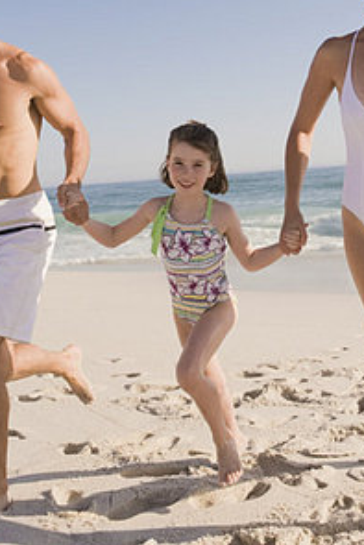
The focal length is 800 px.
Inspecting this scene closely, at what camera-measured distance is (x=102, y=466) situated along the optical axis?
4.19 meters

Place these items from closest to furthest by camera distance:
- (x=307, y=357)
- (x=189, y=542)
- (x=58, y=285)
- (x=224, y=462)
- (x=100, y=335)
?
(x=189, y=542), (x=224, y=462), (x=307, y=357), (x=100, y=335), (x=58, y=285)

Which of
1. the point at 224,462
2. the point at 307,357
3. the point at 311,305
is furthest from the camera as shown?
the point at 311,305

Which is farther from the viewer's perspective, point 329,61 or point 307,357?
point 307,357

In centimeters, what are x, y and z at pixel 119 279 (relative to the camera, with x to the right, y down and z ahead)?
(-101, 10, 1313)

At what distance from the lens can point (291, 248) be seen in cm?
343

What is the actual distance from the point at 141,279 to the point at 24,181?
30.8 ft

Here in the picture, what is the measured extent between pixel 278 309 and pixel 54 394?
450 cm

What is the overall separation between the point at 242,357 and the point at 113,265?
8.73 meters

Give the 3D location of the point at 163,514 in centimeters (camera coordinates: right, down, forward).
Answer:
(-7, 99, 347)

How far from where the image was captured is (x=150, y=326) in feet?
29.4

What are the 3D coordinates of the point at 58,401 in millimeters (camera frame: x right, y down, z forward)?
(-815, 841, 5510)

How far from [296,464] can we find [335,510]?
0.61 m

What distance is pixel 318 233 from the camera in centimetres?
1930

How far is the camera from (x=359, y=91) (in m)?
3.19

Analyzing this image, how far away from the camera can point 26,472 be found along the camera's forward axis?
4.16 meters

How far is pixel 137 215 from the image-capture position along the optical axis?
391cm

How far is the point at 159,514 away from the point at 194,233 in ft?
4.11

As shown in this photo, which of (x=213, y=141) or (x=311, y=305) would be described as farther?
(x=311, y=305)

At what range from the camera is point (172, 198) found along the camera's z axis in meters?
3.99

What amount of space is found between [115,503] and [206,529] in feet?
1.75

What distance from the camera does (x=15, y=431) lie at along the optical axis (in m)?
4.87

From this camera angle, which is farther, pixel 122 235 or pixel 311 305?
pixel 311 305
